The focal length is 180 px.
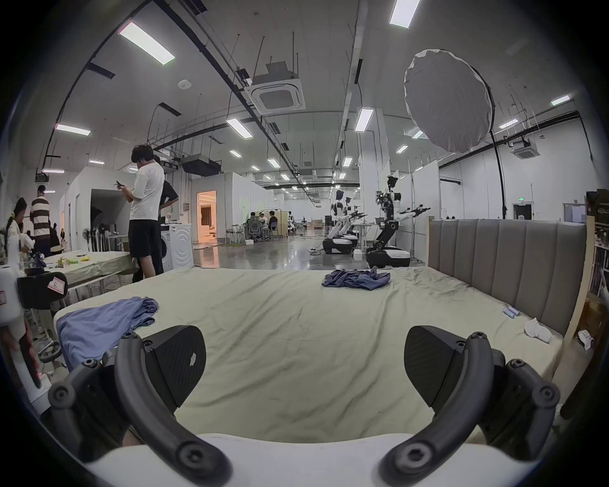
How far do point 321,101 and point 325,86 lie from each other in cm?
89.0

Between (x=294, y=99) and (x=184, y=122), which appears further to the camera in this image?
(x=184, y=122)

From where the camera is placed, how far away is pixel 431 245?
1.101m

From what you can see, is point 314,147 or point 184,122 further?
point 314,147

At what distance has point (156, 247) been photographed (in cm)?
154.1

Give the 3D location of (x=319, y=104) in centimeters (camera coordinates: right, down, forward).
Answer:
(57.3, -518.5, 538.0)

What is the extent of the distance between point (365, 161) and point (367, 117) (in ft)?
8.038

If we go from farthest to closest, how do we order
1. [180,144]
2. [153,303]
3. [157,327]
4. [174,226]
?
[180,144] → [174,226] → [153,303] → [157,327]

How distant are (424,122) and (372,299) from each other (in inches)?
58.64

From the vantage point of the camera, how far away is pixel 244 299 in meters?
0.730

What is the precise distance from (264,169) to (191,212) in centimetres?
397.5

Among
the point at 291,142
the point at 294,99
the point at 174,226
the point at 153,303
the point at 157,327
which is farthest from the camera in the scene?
the point at 291,142

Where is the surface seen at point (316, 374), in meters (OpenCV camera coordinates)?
(0.025, 0.282, 0.325)

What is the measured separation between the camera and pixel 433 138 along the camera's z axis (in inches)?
42.78

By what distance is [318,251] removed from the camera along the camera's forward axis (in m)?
4.624

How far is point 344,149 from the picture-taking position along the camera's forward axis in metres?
7.007

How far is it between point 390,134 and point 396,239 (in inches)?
204.03

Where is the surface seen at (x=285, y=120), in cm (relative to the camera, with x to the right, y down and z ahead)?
(-80.7, -522.0, 645.1)

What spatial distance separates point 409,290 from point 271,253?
4.361 metres

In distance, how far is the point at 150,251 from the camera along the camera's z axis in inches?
56.03

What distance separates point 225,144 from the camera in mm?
7026

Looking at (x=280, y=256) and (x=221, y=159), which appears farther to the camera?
(x=221, y=159)

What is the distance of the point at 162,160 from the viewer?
5.384 m
